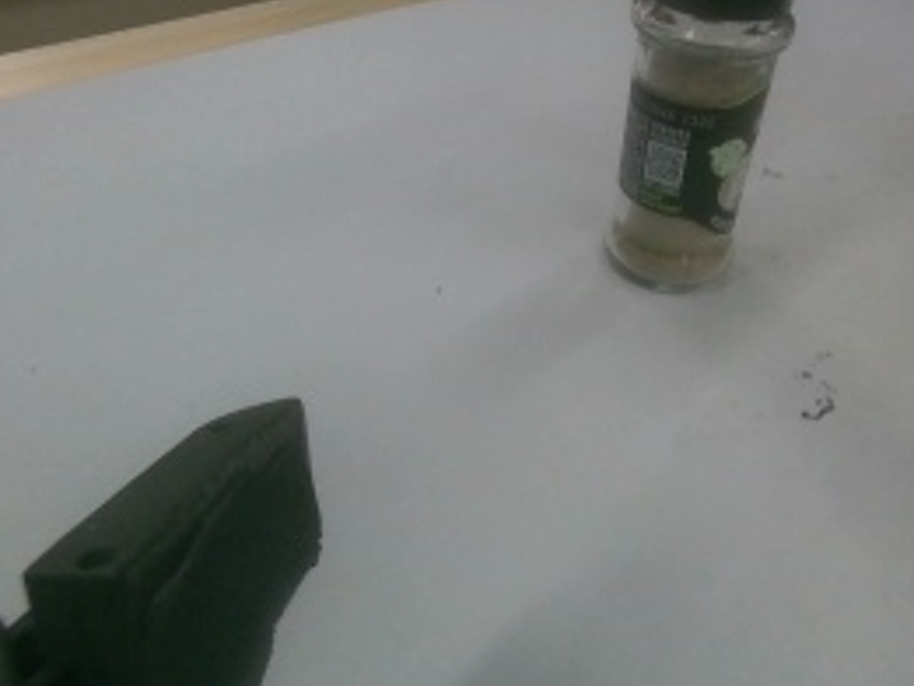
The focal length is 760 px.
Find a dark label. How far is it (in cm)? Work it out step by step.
Pixel: (688, 145)
Opposite edges: (624, 145), (748, 163)
Apparent span = sqrt((748 - 624)^2 + (163 - 145)^2) = 125 px
True span: about 3.5 cm
Depth = focal length * true span / apparent span = 760 * 3.5 / 125 = 21.3 cm
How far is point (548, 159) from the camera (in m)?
0.294
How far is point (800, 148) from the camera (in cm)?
31.8
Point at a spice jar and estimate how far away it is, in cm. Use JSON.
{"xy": [712, 8], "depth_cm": 17.9}
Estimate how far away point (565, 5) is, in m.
0.423
